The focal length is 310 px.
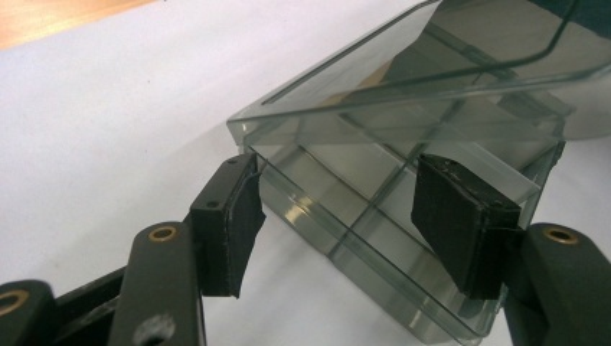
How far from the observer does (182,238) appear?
0.07 metres

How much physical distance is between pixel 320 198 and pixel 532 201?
0.11 m

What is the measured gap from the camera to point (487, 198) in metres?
0.07

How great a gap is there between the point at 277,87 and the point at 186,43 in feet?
0.26

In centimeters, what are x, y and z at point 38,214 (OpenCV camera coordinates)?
(-13.1, 2.0, 15.2)

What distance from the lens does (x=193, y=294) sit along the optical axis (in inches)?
2.07

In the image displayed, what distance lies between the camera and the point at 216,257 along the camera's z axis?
0.07m

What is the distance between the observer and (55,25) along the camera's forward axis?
0.837 ft

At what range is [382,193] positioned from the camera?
177 mm

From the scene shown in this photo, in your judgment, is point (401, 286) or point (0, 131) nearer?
point (401, 286)

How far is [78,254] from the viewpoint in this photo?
145 mm

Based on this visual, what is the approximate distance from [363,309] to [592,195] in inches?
8.24

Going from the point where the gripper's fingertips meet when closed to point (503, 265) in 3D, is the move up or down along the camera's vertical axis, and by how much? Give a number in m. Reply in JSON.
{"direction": "down", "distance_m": 0.020}

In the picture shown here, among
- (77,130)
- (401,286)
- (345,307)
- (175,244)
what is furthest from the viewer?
(77,130)

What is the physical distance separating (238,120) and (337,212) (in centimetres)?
8.6

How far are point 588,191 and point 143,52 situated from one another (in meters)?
0.35

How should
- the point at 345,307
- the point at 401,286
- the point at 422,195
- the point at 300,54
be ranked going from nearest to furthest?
the point at 422,195 → the point at 401,286 → the point at 345,307 → the point at 300,54

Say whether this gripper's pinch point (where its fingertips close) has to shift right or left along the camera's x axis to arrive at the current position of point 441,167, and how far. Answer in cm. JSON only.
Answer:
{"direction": "right", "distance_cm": 3.0}

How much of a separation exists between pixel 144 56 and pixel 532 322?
0.837 feet

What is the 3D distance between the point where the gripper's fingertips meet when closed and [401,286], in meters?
0.06

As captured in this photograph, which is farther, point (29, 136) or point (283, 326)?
point (29, 136)

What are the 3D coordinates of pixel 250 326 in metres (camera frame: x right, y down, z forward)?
(-0.025, 0.070, 0.142)

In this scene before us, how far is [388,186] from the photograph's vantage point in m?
0.17

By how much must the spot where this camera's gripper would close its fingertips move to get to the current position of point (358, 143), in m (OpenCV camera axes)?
(0.019, -0.018, 0.058)

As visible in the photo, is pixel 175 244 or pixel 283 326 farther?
pixel 283 326

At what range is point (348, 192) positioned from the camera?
19.3 cm

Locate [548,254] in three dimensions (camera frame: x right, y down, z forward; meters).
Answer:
(0.047, 0.016, 0.060)
